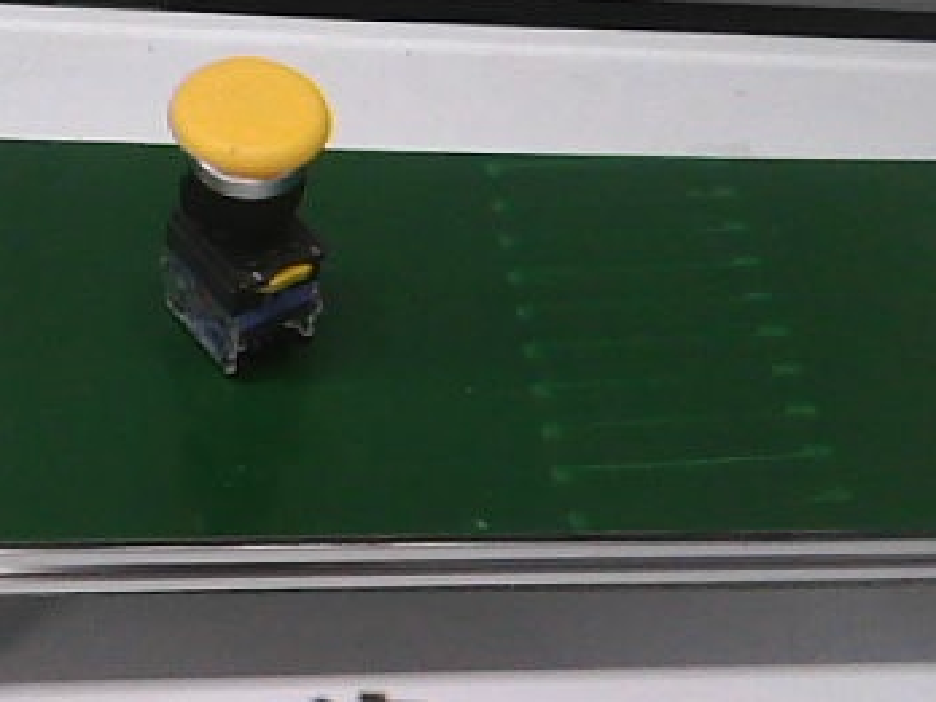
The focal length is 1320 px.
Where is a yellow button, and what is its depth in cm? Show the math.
Location: (243, 114)
Opposite edges: (183, 84), (318, 151)
Size in pixels = √((318 − 183)² + (151 − 84)²) = 151 px
Actual size ≈ 3.6 cm
Distance = focal length × actual size ÷ size in pixels = 1320 × 3.6 ÷ 151 = 31.5 cm
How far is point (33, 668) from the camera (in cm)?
37.7
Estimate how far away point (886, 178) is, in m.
0.43
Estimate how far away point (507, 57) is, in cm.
56.3
